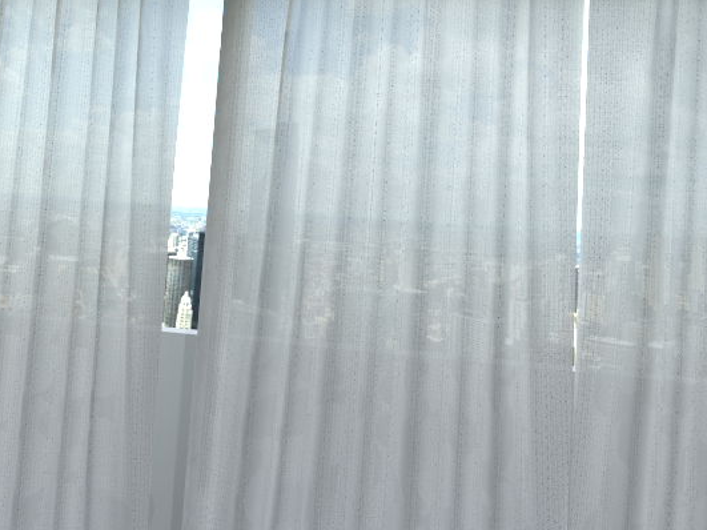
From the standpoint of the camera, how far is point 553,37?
355cm

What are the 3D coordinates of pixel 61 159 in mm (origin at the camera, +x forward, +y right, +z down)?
(3924, -990, -355)

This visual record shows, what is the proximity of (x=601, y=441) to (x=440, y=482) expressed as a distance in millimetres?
484

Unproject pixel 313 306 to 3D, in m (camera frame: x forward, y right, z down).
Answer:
(3.72, -0.13, 0.13)

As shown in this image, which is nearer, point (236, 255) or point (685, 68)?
point (685, 68)

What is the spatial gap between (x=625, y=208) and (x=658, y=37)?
0.50m

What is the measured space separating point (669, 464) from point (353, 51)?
150cm

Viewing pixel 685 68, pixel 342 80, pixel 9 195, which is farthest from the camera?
pixel 9 195

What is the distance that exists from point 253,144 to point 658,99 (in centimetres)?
123

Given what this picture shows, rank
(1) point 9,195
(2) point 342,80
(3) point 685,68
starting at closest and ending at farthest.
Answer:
(3) point 685,68
(2) point 342,80
(1) point 9,195

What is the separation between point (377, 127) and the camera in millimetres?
3689

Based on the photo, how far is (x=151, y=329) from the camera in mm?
3856

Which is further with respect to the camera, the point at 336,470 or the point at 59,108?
the point at 59,108

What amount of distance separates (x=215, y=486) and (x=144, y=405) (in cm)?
35

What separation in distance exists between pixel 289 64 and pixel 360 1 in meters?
0.30

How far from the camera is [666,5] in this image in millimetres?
3470

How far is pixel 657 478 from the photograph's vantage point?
3.50m

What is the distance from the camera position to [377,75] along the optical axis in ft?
12.1

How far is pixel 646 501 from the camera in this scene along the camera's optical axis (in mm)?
3498

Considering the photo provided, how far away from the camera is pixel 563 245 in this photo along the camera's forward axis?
11.6 ft

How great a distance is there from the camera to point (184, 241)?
3.95 metres

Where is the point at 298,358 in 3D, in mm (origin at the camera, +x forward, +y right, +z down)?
(3692, -171, 286)
